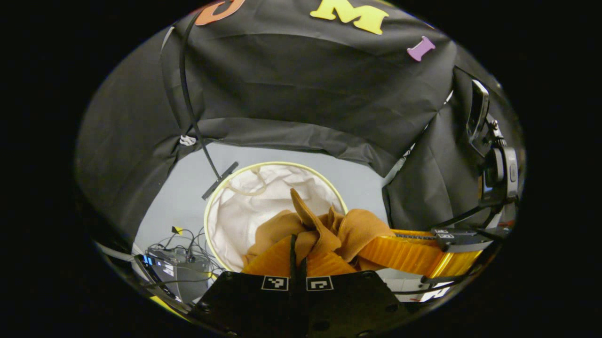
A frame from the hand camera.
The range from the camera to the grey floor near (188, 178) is eight hundred seventy-two millimetres.
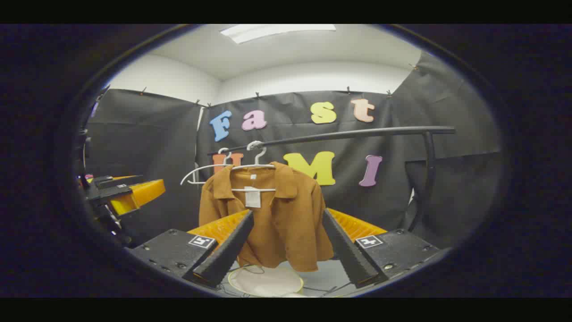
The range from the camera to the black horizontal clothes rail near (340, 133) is two hundred forty millimetres.
